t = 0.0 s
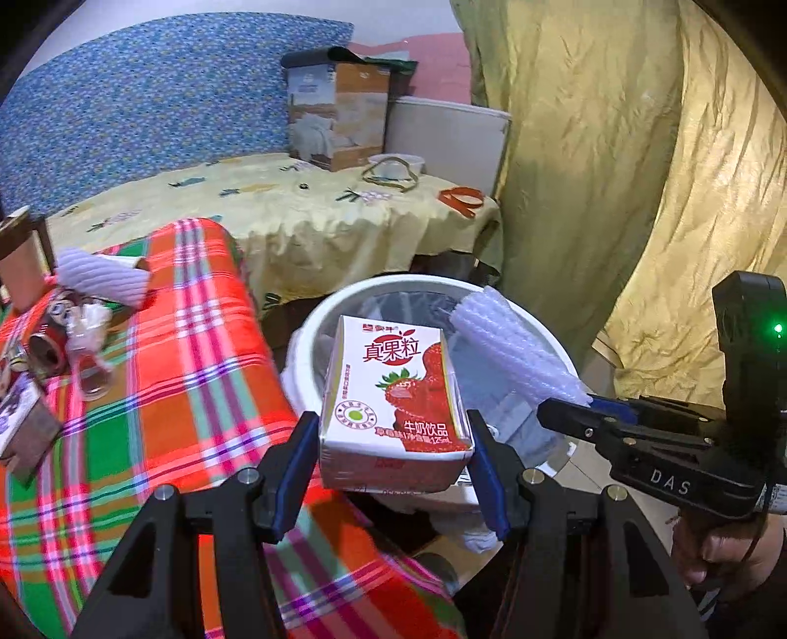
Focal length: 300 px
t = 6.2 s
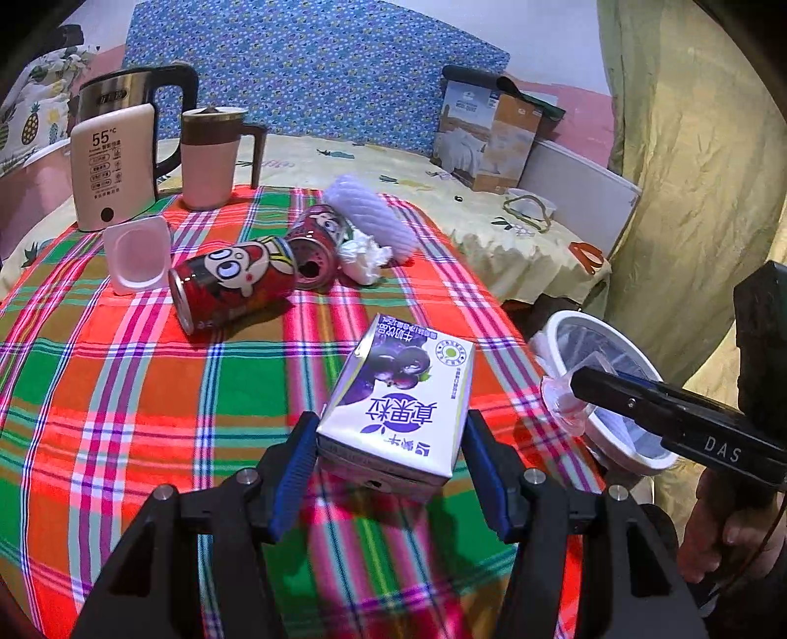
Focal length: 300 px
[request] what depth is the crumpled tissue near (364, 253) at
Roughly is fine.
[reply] The crumpled tissue near (364, 253) sits about 24 centimetres away.
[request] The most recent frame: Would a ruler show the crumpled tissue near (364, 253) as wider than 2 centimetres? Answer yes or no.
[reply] yes
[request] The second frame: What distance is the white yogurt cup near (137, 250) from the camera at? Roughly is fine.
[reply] Somewhere near 17 centimetres.
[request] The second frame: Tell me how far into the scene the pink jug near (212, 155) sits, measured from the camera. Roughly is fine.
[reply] That's 27 centimetres.
